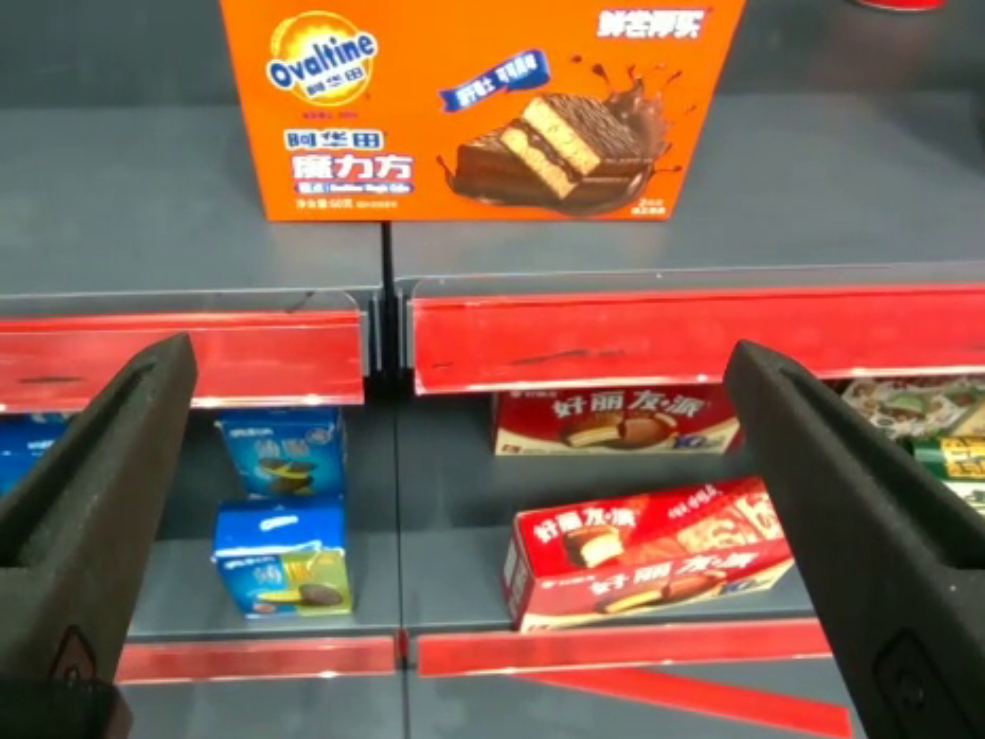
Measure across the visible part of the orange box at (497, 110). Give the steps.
Physical span ≈ 17.6 cm
Endpoints: (244, 110), (706, 110)
Apparent span = 706 − 244 = 462 px
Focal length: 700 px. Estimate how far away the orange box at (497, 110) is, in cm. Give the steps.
Distance = focal length × physical span / apparent span = 700 × 17.6 / 462 = 26.7 cm
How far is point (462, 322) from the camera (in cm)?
28.1
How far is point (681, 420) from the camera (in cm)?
65.7
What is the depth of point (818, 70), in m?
0.377
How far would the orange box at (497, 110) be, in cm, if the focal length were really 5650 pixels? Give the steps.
Distance = focal length × physical span / apparent span = 5650 × 17.6 / 462 = 215.2 cm
